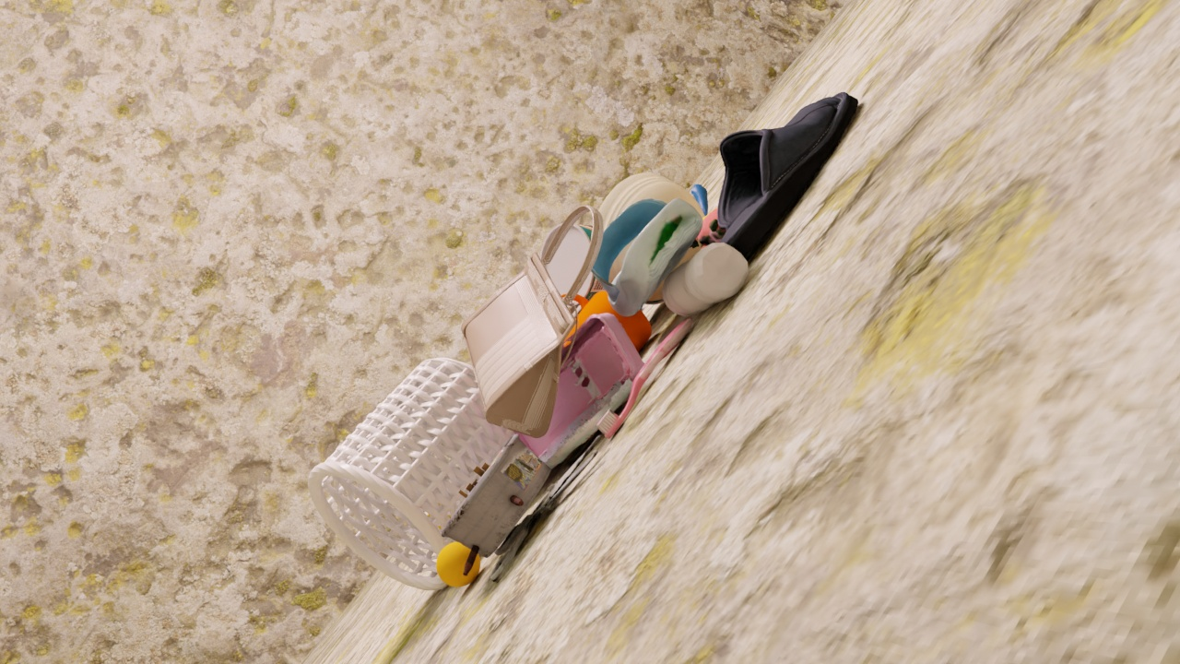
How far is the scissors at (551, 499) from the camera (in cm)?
69.2
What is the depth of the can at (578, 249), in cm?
103.7
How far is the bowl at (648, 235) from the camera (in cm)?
95.7
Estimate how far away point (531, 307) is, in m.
0.772
